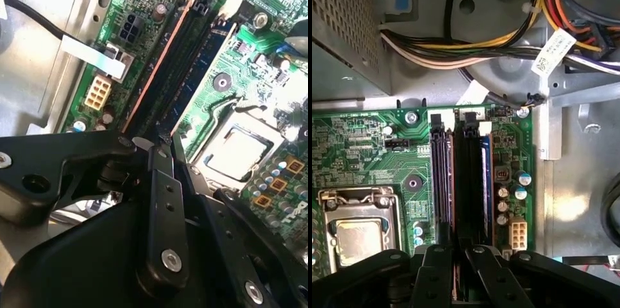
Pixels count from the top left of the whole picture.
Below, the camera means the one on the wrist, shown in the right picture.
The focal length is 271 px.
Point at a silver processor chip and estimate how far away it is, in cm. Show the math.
Location: (360, 240)
Edges: (337, 243), (381, 241)
Span in pixels = √((381 − 337)² + (243 − 241)²) = 44 px
Real span ≈ 3.0 cm
Distance = focal length × real span / span in pixels = 271 × 3.0 / 44 = 18.5 cm
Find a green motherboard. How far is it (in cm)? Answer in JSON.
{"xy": [349, 143], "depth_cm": 17.7}
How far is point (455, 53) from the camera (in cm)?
16.9
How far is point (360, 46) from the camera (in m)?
0.10
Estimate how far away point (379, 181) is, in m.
0.18
